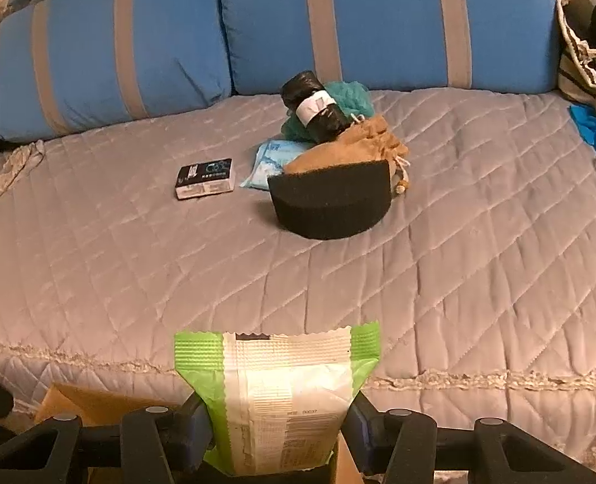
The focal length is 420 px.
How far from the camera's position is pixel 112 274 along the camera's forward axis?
1.357 ft

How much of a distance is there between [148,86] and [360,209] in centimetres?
54.0

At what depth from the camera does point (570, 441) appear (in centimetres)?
24.7

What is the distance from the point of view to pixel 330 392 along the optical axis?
0.397 ft

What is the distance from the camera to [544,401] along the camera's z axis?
253mm

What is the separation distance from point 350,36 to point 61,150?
1.991 feet

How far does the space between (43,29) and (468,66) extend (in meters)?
0.80

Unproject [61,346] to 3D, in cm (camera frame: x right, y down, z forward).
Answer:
(-23.9, 10.0, 36.4)

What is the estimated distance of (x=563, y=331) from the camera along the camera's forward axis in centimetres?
27.6

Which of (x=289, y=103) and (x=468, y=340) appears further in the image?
(x=289, y=103)

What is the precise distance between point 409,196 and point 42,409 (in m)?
0.40

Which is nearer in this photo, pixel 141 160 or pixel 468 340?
pixel 468 340

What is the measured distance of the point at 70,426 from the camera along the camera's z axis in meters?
0.08

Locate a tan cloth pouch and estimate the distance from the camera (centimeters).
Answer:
[352, 145], 44.4 centimeters

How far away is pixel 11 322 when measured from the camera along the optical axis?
0.40m

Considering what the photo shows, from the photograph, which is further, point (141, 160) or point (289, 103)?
point (141, 160)

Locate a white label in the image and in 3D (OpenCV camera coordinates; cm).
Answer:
[315, 107], at (2.0, -14.7, 44.0)

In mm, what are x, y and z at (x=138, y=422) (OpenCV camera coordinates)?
(-39, 43, 90)

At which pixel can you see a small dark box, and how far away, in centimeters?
(205, 178), 49.1 centimeters

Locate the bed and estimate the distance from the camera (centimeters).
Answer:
[116,263], 42.7 centimeters

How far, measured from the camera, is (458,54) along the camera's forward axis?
58.1 cm
